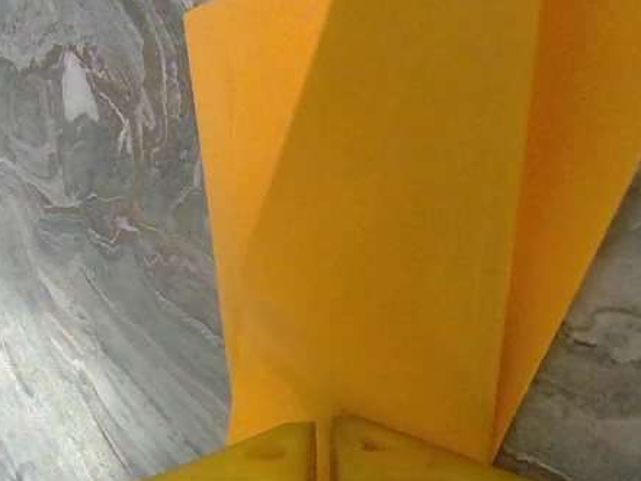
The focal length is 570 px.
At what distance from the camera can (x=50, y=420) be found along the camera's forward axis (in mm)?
238

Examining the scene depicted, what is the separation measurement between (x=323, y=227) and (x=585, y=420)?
0.042 meters

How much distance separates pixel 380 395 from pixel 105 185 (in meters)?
0.094

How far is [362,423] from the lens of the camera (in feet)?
0.286

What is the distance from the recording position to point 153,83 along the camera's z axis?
0.116 m

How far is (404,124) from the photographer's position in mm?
70

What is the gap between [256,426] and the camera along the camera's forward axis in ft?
0.366

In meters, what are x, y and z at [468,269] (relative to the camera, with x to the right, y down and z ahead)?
(0.018, 0.003, 0.069)

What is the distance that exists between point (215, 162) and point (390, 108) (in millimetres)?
43

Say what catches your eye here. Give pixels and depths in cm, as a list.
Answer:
- paper [406, 173]: 7.2 cm

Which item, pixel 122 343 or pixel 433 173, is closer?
pixel 433 173

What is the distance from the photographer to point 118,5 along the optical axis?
119 millimetres

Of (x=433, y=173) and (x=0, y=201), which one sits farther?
(x=0, y=201)

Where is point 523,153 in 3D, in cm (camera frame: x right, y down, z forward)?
(2.2, -0.9, 6.1)

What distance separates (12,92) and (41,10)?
42 mm

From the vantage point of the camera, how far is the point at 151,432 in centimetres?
15.8

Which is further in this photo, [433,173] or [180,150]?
[180,150]

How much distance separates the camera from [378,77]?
0.233 feet
